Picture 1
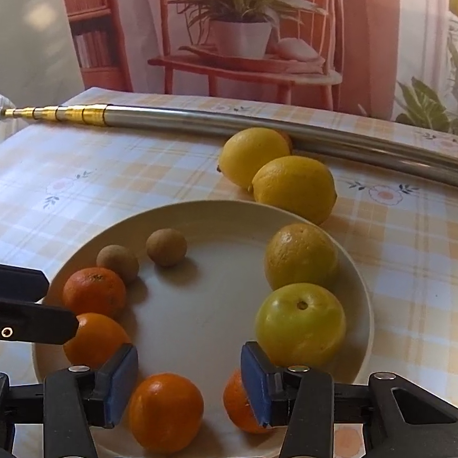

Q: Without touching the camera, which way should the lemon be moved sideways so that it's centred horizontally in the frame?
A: left
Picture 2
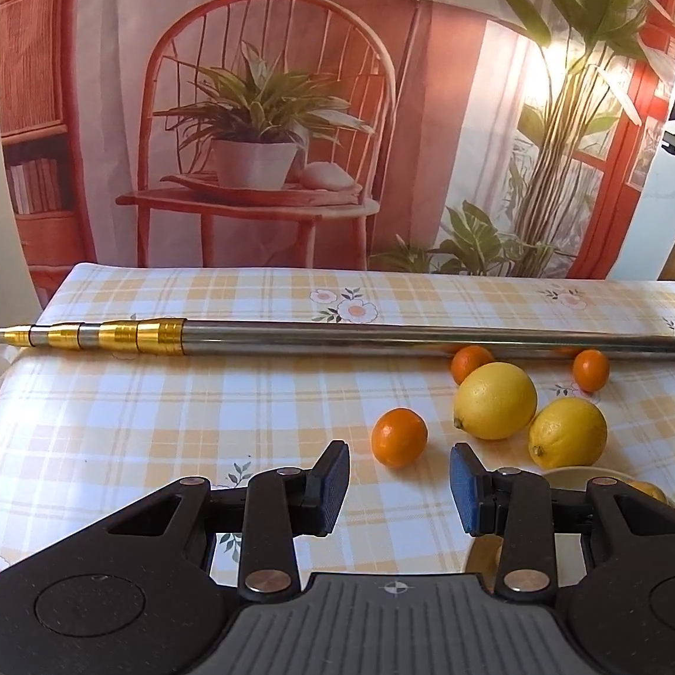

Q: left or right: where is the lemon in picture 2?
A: right
